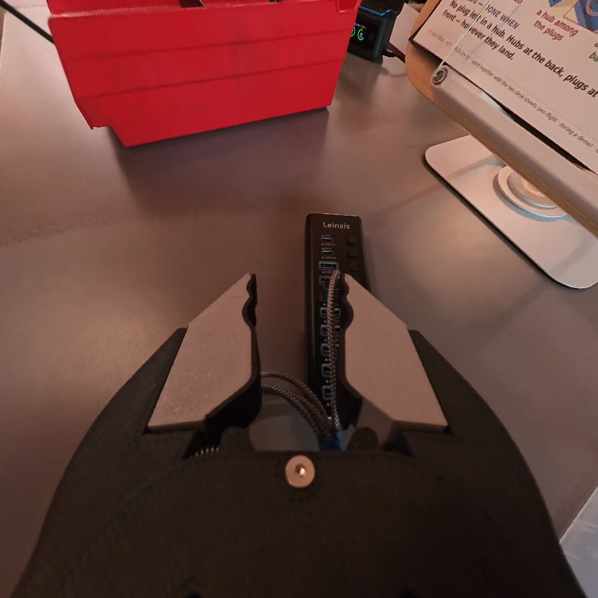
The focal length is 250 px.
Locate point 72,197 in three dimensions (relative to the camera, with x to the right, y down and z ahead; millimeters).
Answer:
(-216, -97, 238)

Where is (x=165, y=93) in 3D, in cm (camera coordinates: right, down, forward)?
(-13.0, -19.9, 24.3)

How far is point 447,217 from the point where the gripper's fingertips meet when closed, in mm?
210

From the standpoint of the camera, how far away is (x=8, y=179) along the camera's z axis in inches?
9.51

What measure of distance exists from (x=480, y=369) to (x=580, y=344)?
101 millimetres

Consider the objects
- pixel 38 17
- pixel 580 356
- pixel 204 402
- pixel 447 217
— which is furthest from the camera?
pixel 38 17

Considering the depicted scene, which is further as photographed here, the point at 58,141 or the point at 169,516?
the point at 58,141

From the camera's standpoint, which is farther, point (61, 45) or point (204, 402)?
point (61, 45)

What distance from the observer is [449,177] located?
0.295 meters

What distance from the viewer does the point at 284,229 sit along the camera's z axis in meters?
0.243

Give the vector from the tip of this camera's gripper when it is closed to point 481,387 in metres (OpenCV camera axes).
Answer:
(0.138, 0.081, 0.037)

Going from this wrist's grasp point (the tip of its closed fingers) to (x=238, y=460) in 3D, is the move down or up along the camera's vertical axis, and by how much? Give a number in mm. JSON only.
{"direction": "down", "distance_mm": 47}

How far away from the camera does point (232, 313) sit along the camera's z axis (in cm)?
10.0

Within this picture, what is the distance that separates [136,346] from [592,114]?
1.149 feet

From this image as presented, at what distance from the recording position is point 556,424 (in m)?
0.182

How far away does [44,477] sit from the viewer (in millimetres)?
144

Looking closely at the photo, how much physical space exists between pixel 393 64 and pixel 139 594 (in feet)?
2.023

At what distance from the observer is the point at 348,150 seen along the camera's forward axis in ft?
1.010

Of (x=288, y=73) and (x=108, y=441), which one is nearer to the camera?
(x=108, y=441)

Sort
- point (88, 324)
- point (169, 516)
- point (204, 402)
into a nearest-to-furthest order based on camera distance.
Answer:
point (169, 516)
point (204, 402)
point (88, 324)

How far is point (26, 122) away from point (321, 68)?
33.9cm

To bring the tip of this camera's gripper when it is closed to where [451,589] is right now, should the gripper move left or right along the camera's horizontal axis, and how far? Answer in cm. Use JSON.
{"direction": "right", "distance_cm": 2.3}

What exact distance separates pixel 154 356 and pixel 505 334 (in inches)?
10.13

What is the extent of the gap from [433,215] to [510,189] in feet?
0.345

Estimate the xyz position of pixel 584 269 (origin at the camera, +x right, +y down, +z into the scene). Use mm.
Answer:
(281, -29, 247)

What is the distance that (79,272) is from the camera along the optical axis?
204 mm

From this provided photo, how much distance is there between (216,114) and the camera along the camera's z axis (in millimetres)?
282
